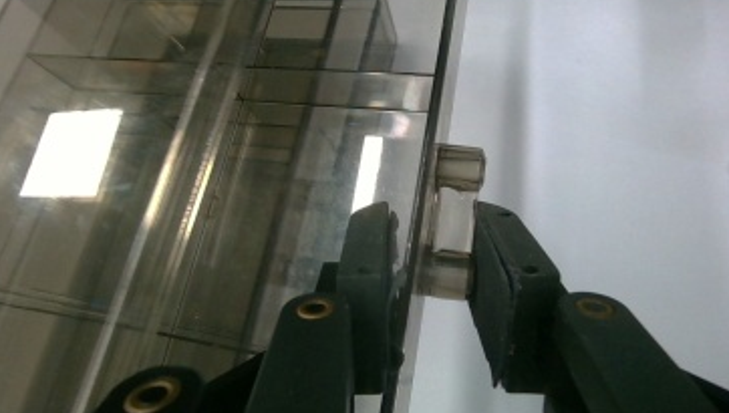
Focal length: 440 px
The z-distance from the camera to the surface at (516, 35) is 0.208 m.
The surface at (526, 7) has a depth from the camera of 0.212 m.
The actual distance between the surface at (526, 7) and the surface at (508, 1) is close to 0.010 m.
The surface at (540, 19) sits 0.208 m from the camera.
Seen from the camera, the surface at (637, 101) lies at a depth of 0.184 m.
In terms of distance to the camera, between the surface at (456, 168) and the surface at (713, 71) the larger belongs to the surface at (713, 71).
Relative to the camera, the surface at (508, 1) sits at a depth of 0.216 m.
